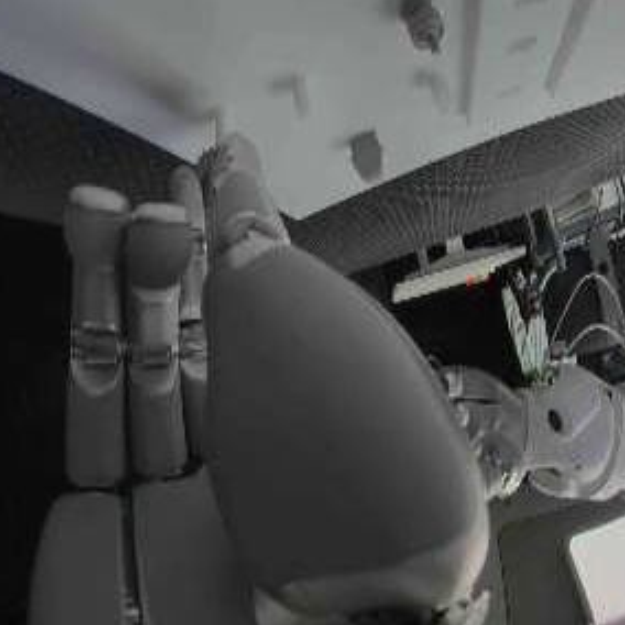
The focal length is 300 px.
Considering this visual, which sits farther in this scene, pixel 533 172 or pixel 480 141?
pixel 533 172

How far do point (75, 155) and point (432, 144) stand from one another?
24.0cm

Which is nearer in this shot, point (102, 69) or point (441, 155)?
point (102, 69)

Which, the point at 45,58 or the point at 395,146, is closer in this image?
the point at 45,58

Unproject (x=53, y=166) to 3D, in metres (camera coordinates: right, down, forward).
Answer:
(-0.142, -0.062, 0.113)

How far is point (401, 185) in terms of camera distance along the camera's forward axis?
0.280m

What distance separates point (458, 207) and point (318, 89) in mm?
339

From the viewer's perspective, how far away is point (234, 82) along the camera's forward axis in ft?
0.360

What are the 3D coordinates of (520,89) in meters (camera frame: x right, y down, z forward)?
(0.138, -0.110, 0.143)

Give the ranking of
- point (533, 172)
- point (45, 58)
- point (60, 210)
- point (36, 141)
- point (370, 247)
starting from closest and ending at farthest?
point (45, 58) < point (36, 141) < point (60, 210) < point (533, 172) < point (370, 247)

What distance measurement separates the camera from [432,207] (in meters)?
0.369

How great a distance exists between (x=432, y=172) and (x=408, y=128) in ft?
0.333

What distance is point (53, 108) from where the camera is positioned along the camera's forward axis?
8.3 cm

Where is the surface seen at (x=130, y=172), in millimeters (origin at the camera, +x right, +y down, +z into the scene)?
(-109, -66, 147)

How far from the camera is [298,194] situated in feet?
0.775

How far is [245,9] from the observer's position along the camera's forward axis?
7.9 centimetres

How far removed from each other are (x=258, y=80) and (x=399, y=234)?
1.256 feet

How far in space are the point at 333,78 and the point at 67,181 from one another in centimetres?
16.1

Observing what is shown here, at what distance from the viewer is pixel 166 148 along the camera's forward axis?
137 millimetres

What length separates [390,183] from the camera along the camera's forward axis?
0.269 m

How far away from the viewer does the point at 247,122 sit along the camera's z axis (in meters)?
0.137

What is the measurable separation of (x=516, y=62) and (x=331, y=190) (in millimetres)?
162

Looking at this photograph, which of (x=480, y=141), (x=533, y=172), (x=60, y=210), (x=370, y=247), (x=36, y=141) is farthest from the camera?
(x=370, y=247)
